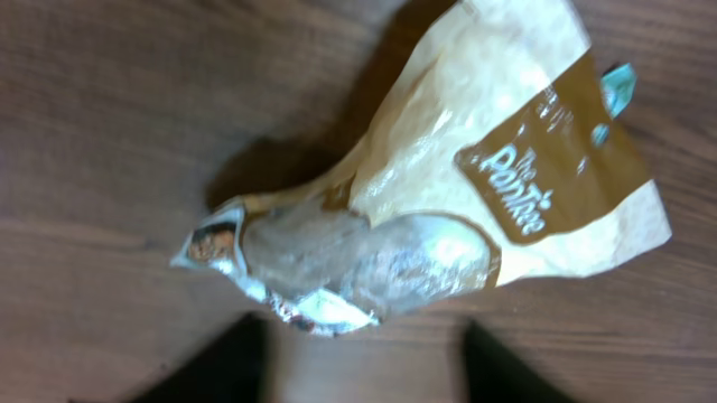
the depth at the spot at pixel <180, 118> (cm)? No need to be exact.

19cm

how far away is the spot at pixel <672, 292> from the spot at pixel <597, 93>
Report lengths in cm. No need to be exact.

23cm

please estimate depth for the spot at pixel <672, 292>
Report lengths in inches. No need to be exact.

11in

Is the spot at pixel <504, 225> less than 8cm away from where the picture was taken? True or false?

false

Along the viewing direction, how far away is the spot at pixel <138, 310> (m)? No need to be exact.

0.26m

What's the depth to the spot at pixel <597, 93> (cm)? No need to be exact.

14cm

